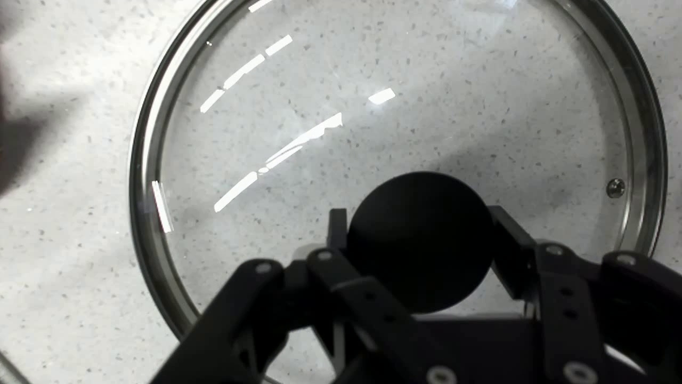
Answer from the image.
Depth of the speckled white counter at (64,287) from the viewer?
Approx. 23.5 cm
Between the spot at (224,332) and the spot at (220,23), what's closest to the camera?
The spot at (224,332)
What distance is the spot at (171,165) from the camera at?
Approx. 21.8 cm
